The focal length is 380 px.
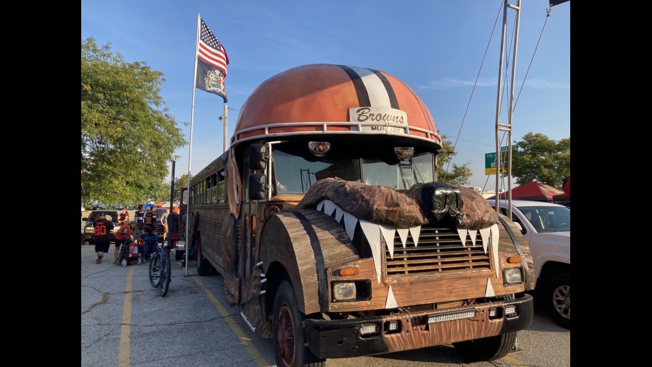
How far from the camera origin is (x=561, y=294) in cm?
553

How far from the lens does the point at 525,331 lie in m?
5.28

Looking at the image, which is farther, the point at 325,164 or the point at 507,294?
the point at 325,164

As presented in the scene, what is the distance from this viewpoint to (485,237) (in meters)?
3.32

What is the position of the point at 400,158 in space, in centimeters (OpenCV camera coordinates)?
(96, -32, 485)

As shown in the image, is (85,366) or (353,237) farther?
(85,366)

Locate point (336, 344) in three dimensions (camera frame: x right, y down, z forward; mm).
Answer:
(77, 1173, 2734)

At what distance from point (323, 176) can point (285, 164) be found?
491 millimetres

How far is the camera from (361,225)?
3027 mm

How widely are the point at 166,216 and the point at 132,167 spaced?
2940 mm

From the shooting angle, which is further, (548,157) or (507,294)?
(548,157)

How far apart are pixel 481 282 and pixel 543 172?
32800 millimetres

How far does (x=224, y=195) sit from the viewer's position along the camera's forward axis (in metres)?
6.77

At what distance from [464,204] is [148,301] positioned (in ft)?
20.9

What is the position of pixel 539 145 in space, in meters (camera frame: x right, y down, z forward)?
(18.66, -3.35, 32.84)

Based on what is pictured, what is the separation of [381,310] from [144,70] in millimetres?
19795

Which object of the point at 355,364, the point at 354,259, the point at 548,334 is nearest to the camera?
the point at 354,259

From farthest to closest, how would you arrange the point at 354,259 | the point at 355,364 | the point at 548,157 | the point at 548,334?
the point at 548,157, the point at 548,334, the point at 355,364, the point at 354,259

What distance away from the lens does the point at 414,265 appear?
313cm

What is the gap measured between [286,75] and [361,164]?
4.98 ft

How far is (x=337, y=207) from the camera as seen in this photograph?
10.9ft

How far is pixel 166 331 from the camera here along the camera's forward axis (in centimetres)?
534

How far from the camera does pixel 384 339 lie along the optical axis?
9.19 feet
